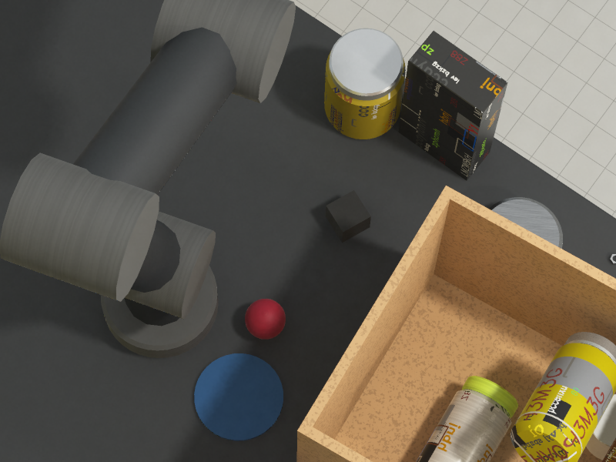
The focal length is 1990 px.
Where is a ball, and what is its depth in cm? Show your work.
Location: (265, 319)
Edges: (245, 319), (285, 319)
Apparent size = 285 - 245 = 40 px
Actual size ≈ 3.9 cm
Distance = focal length * actual size / apparent size = 1990 * 3.9 / 40 = 194.0 cm
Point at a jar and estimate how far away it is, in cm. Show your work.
Location: (471, 423)
Edges: (443, 415), (497, 446)
Apparent size = sqrt((497 - 443)^2 + (446 - 415)^2) = 62 px
Actual size ≈ 5.9 cm
Distance = focal length * actual size / apparent size = 1990 * 5.9 / 62 = 189.4 cm
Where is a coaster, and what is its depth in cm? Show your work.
Location: (239, 396)
Edges: (194, 397), (282, 397)
Apparent size = 282 - 194 = 88 px
Actual size ≈ 8.6 cm
Distance = focal length * actual size / apparent size = 1990 * 8.6 / 88 = 194.5 cm
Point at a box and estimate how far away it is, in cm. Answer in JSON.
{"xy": [450, 105], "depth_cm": 187.2}
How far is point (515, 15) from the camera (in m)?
3.055
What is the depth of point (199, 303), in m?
1.925
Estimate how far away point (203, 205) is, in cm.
199.5
